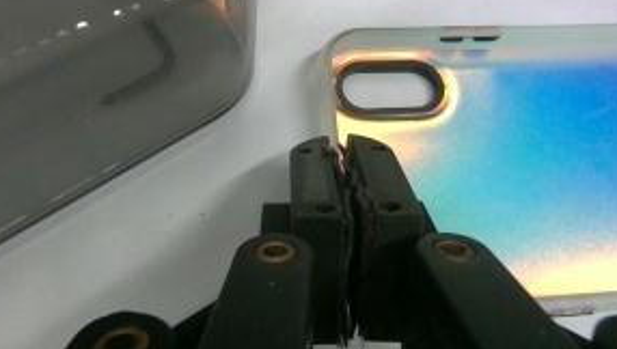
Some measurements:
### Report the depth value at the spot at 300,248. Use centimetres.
7.1 cm

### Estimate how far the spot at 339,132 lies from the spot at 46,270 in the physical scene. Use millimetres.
73 mm

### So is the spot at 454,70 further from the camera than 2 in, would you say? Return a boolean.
True

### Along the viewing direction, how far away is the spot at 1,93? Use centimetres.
11.9 cm

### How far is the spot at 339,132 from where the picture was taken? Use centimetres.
10.8 cm

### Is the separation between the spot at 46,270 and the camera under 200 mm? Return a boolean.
True

